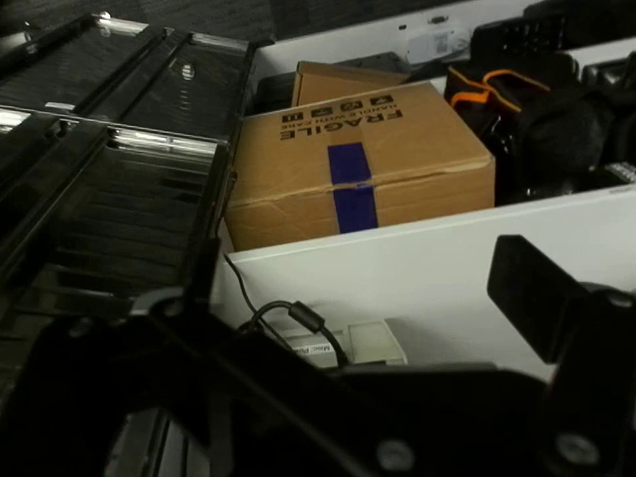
Checking: how far is point column 544, row 277 from my camera right now (centimeters)? Answer in JSON. Answer: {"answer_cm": 13.5}
Measure point column 509, row 288 to point column 544, row 277, straight line. (Unit: centimeters) Answer in JSON. Answer: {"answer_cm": 2.0}
camera to point column 388, row 355 distance pls
(Unit: centimeters) Answer in JSON. Answer: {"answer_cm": 46.7}
